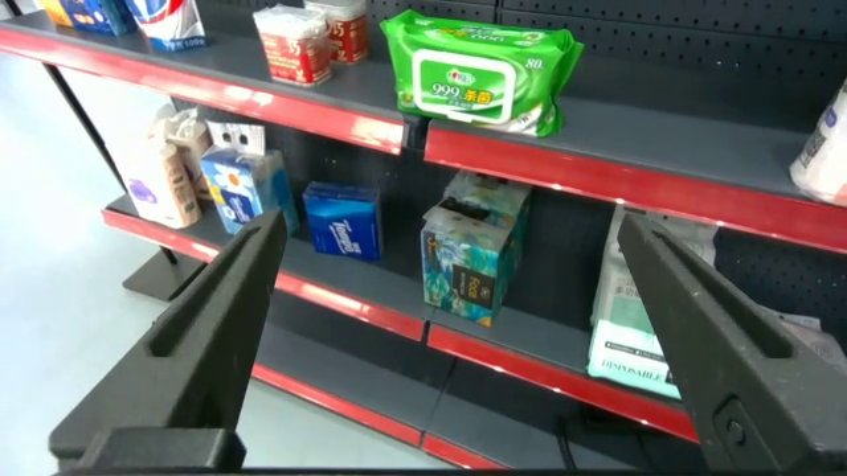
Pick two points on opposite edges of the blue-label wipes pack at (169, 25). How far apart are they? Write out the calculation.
Real size ≈ 9.8 cm
Edge pixels: (139, 25), (201, 25)
Size in pixels = 201 - 139 = 62 px
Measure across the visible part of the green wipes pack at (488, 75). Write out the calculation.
Real size ≈ 18.4 cm
Edge pixels: (393, 63), (563, 85)
Size in pixels = √((563 - 393)² + (85 - 63)²) = 171 px
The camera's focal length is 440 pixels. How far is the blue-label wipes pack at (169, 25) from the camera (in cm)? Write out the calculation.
Distance = focal length × real size / size in pixels = 440 × 9.8 / 62 = 69.5 cm
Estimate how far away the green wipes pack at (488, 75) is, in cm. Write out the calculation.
Distance = focal length × real size / size in pixels = 440 × 18.4 / 171 = 47.3 cm
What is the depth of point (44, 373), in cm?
121.9
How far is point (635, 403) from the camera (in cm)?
67.4
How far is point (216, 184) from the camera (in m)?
0.838
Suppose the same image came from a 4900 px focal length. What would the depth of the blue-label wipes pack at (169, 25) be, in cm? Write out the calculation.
Distance = focal length × real size / size in pixels = 4900 × 9.8 / 62 = 774.5 cm
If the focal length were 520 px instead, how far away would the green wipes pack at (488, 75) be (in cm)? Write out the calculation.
Distance = focal length × real size / size in pixels = 520 × 18.4 / 171 = 56.0 cm
